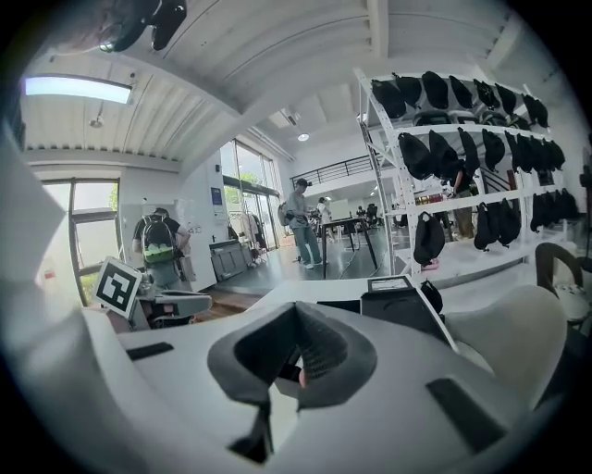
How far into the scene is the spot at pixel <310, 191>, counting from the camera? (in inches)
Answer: 244.0 in
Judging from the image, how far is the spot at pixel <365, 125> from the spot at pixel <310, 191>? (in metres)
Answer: 5.243 m
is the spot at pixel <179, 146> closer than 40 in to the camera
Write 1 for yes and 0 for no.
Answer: 0
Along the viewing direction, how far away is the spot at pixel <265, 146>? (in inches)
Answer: 204.1 in
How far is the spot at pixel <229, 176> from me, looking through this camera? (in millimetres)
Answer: 3860 mm
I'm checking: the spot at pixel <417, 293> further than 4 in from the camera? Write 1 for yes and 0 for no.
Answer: 1
